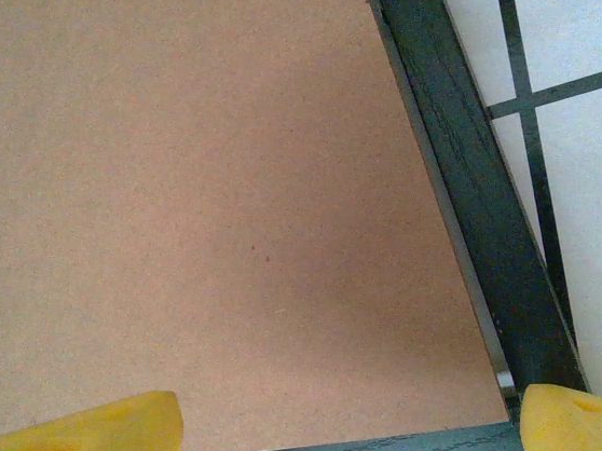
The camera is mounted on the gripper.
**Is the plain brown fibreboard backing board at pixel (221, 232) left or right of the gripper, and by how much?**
It's 4.4 centimeters to the left.

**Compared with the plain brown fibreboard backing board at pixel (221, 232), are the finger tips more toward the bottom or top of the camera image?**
The finger tips are nearer the bottom of the camera image than the plain brown fibreboard backing board at pixel (221, 232).

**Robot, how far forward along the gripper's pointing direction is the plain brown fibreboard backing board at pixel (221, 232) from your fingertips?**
7.0 centimeters more.

